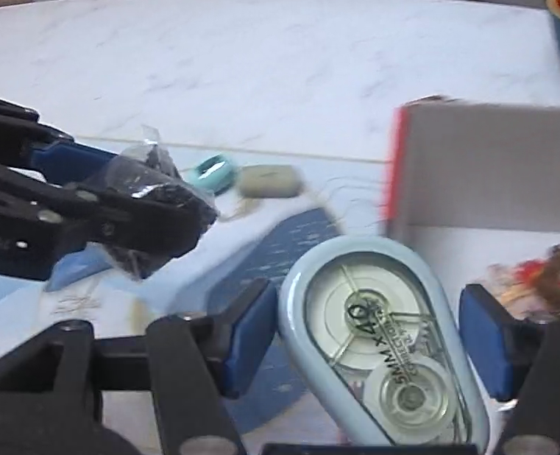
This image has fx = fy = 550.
Need depth of the spot at (508, 218) from the camera. Measure in centimetres. A rough figure will do. Answer in a sentence.

Its depth is about 36 centimetres.

How far into the scene is the spot at (96, 230), counting from the camera, in centimetres? A rough figure will do. Answer in a sentence.

It's roughly 16 centimetres from the lens.

Which has the larger depth value, the spot at (529, 172) or the spot at (182, 380)? Answer in a sentence.

My answer is the spot at (529, 172).

Which sits closer to the camera, the spot at (116, 225) or the spot at (512, 306), in this frame? Answer in a sentence.

The spot at (116, 225) is the nearer one.

Estimate the real-world distance between the spot at (182, 380) and the spot at (96, 230). Measure in centimetres. A rough figure will do. Tell me briefly.

Around 10 centimetres, point to point.

Please report the distance between the lens and the spot at (78, 129). Measure in centimetres. A rough figure will do. Tell me briefly.

Around 55 centimetres.

